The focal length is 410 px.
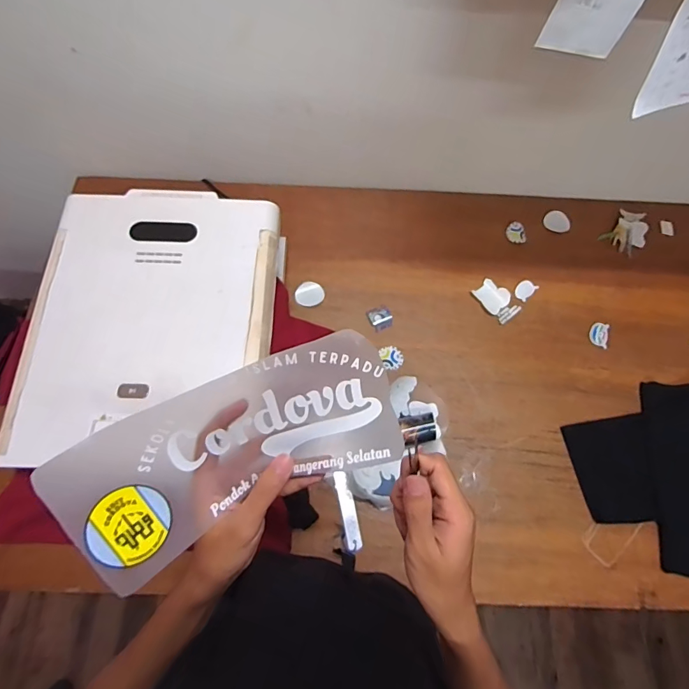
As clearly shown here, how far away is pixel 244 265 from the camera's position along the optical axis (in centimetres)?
75.0

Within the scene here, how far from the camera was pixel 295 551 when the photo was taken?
742mm

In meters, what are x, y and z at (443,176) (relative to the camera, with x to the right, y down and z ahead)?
(0.249, -0.423, 1.045)

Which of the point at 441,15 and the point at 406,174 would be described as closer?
the point at 441,15

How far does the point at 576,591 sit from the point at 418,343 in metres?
0.53

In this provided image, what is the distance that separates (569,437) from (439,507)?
0.65m

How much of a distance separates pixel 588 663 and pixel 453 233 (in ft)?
4.88

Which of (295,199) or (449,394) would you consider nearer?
(449,394)

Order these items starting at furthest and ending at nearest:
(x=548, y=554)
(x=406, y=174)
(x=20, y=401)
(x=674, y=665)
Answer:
(x=674, y=665), (x=406, y=174), (x=548, y=554), (x=20, y=401)

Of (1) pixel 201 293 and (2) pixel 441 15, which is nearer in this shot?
(1) pixel 201 293

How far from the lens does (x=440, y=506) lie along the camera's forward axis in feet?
1.04

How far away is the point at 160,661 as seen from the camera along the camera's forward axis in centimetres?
34.0

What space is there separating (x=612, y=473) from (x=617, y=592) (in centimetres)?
20.7

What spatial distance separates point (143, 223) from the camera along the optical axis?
30.23 inches

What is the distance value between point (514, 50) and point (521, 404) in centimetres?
72.0

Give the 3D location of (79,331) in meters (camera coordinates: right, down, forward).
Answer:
(-0.450, -0.023, 0.704)

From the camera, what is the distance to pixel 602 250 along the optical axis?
99.7 centimetres

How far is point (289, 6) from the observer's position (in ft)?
2.57

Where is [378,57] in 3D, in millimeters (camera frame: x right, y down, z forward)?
(71, -604, 875)

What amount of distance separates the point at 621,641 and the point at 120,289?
1.85 metres

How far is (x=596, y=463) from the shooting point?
819 millimetres

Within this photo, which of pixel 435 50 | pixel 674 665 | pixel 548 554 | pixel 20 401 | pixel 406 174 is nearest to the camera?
pixel 20 401

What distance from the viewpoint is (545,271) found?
38.62 inches
